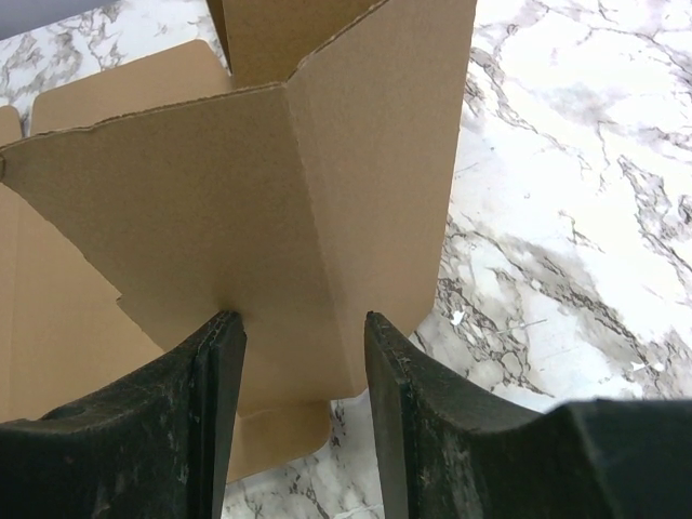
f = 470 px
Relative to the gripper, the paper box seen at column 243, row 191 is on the left.
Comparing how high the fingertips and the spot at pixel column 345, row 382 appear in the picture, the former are higher.
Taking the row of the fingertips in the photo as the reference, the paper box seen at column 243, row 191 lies above it.
